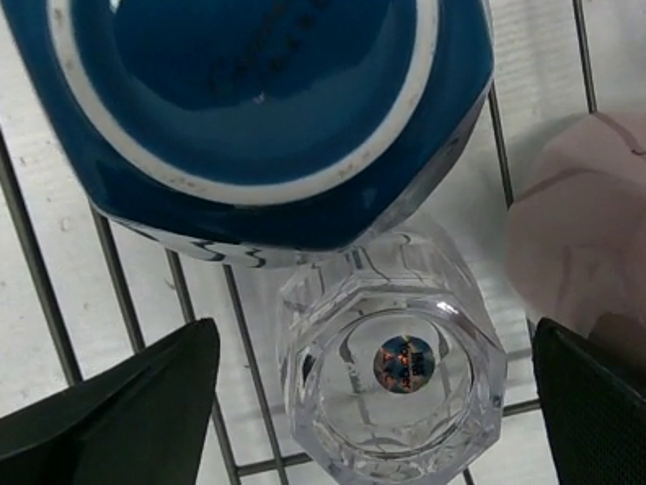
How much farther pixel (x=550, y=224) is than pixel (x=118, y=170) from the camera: 80 mm.
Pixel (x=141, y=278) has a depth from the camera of 228 mm.
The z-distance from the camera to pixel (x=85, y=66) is 80 mm.
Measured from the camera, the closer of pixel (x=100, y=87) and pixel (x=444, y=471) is pixel (x=100, y=87).
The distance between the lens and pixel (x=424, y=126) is 84 mm.
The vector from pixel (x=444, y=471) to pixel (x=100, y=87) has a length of 107 mm.
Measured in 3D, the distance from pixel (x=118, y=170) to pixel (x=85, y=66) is 14 mm.
